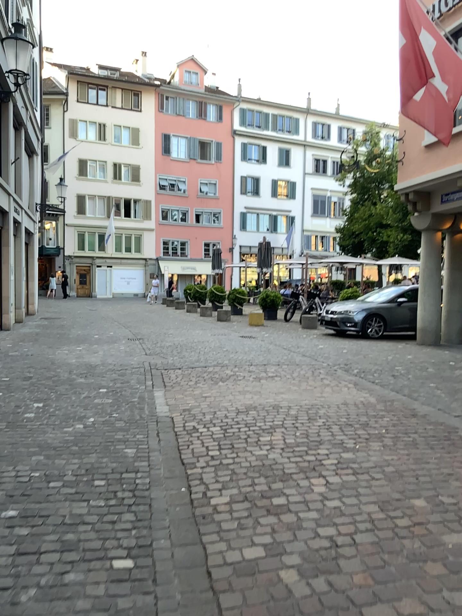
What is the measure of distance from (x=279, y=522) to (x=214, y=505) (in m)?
0.44

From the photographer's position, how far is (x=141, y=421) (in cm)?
483

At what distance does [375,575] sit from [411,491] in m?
1.04

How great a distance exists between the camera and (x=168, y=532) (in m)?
2.74

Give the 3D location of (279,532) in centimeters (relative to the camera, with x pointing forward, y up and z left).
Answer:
(270, -122, -26)

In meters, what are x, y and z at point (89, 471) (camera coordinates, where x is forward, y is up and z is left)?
(3.57, -1.19, 0.98)

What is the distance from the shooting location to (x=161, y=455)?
3.95 metres

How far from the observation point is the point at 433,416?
16.2 feet

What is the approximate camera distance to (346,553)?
2.47m

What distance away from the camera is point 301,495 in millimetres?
3145

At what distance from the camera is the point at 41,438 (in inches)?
167

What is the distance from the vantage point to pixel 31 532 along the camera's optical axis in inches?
106

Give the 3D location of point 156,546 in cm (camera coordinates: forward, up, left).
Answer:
(259, -124, 37)

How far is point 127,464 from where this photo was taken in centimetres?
373
